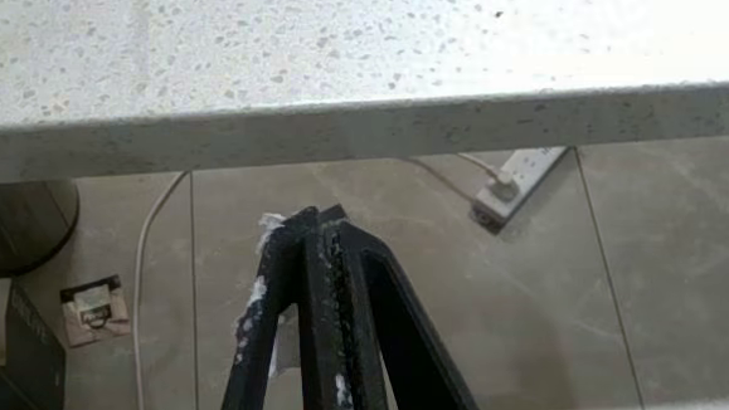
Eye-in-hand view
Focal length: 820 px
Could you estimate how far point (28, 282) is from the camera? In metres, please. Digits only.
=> 1.18
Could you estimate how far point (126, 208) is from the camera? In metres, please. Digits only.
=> 1.26
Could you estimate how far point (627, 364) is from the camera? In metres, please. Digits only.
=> 1.20
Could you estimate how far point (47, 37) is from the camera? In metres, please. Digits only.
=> 0.31
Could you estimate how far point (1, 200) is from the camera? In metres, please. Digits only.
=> 1.05
